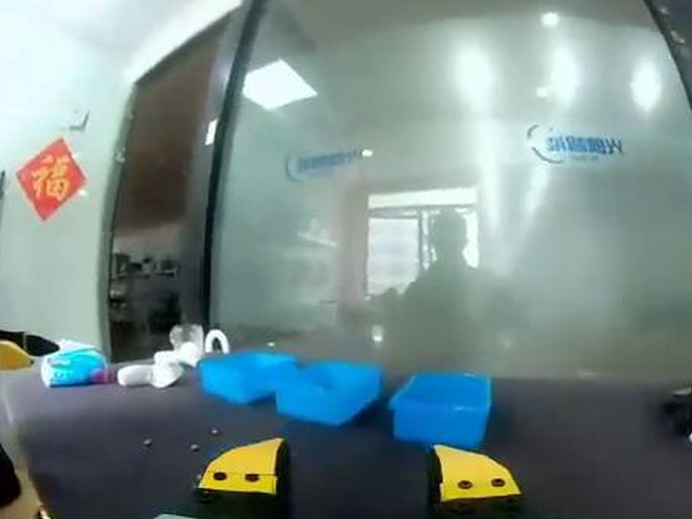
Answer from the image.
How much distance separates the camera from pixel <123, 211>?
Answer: 1.463m
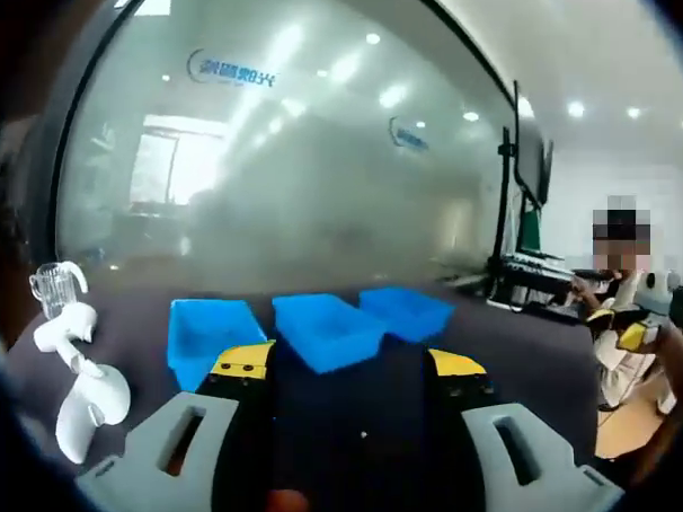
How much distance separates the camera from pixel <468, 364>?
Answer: 0.081m
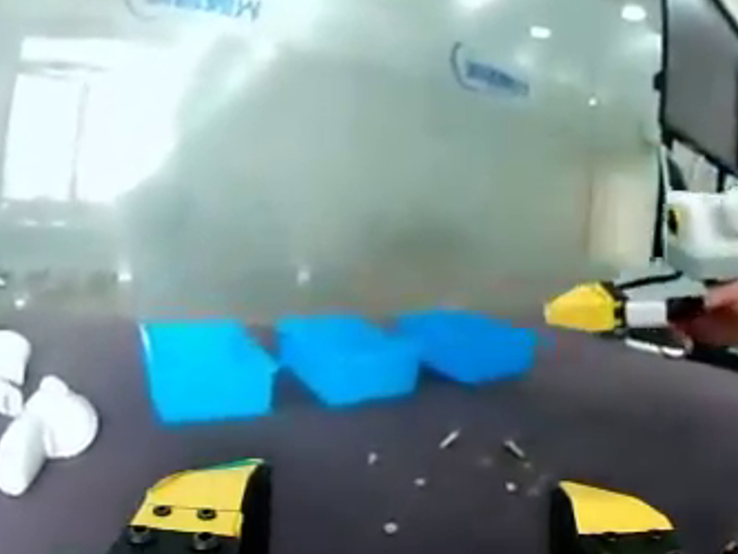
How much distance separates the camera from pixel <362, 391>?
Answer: 0.478m
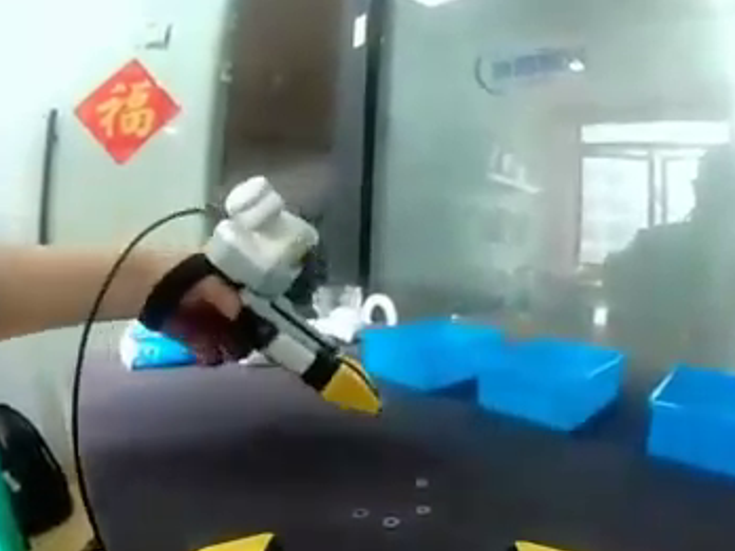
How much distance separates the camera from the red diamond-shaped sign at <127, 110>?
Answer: 1.522m
